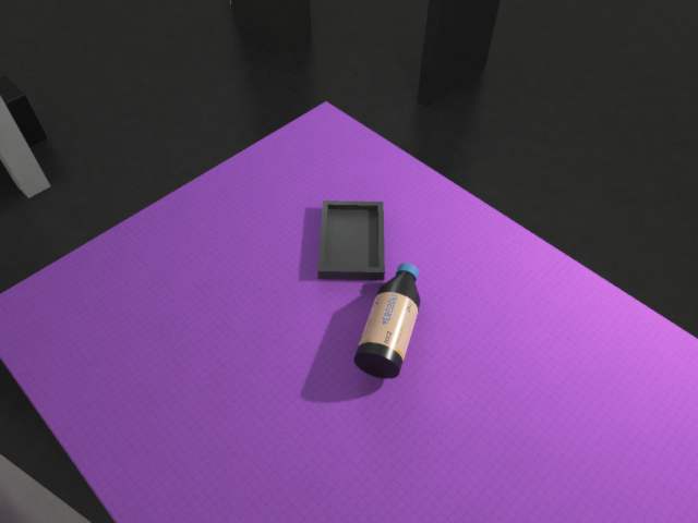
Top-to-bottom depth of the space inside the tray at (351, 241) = 1.1 cm
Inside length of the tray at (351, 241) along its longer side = 12.1 cm
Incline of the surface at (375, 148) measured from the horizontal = 0°
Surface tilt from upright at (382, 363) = 0°
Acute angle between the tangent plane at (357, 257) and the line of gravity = 90°
